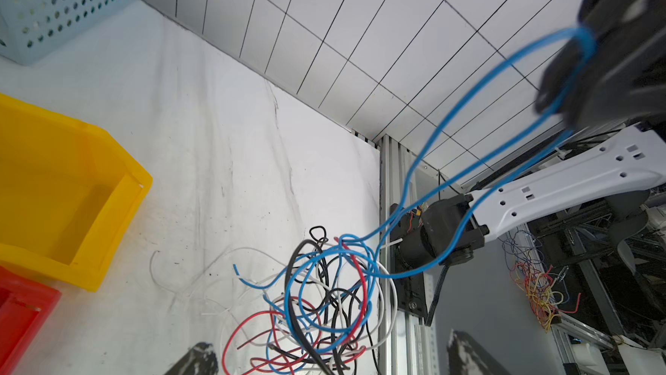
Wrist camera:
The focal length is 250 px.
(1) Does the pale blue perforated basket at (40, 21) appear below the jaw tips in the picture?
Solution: no
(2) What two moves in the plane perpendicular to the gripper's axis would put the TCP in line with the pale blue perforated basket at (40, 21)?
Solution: left: 30.3 cm, up: 13.1 cm
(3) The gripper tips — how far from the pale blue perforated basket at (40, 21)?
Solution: ~42.9 cm
